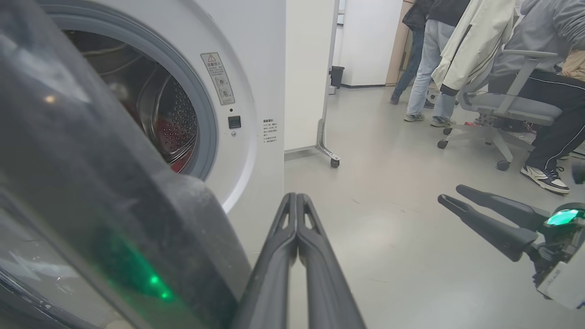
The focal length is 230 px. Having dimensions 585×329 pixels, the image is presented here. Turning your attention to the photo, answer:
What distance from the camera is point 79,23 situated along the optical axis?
0.214 metres

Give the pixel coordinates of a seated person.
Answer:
(539, 90)

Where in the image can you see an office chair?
(512, 109)

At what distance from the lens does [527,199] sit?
1.012 m

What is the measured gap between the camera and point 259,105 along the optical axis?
35.9cm

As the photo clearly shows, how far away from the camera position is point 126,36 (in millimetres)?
240

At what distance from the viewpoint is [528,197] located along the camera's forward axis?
1.019m
